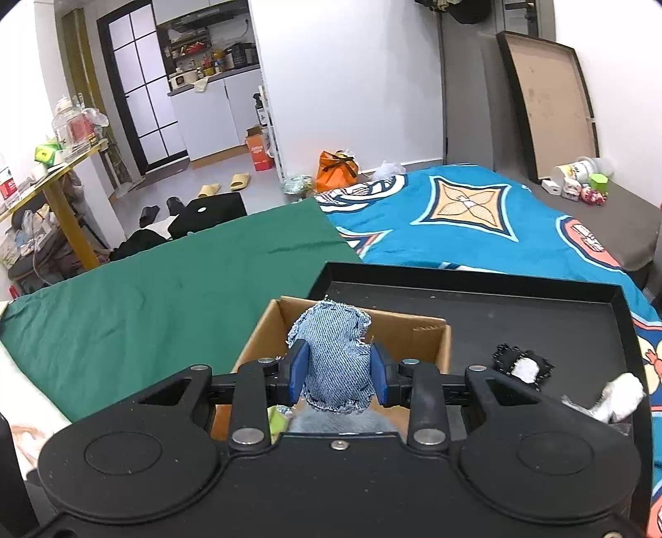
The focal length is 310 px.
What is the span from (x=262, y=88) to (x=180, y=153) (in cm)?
177.6

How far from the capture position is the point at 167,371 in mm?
345

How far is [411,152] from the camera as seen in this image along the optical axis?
1578 millimetres

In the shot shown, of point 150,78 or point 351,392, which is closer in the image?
point 351,392

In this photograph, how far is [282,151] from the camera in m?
1.452

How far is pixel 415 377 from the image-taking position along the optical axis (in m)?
0.086

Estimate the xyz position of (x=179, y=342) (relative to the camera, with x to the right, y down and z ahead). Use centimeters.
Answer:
(-22.5, 9.7, 38.5)

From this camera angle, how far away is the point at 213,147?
7.693 ft

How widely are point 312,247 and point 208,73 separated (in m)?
2.578

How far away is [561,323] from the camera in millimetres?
294

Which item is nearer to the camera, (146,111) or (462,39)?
(462,39)

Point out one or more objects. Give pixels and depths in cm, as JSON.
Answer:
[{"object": "blue patterned blanket", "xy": [476, 215], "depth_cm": 49.3}, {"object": "denim plush", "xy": [335, 360], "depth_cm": 13.1}, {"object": "black-and-white plush", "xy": [524, 366], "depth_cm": 25.4}, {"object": "black tray", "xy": [517, 306], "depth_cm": 32.7}]

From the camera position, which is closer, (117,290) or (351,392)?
(351,392)

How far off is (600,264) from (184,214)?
138.3 cm

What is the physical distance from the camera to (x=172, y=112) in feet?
7.858

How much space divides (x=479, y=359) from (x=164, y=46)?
10.667ft

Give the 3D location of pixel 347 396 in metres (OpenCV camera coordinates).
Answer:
(0.003, 0.054, 0.128)

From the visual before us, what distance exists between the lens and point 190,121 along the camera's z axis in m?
2.141
